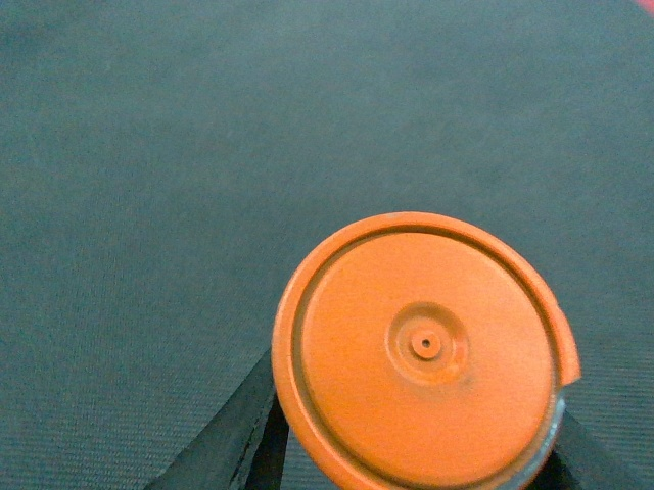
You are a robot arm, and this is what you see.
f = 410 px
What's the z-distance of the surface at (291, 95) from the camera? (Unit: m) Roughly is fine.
~0.44 meters
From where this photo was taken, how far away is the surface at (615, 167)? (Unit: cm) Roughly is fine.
~35 centimeters
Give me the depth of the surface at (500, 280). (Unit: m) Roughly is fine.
~0.07 meters
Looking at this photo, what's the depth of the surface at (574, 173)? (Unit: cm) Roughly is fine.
~34 centimeters
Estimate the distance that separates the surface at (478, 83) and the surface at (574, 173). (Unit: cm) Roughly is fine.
~17 centimeters
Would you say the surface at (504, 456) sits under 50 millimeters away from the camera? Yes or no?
no
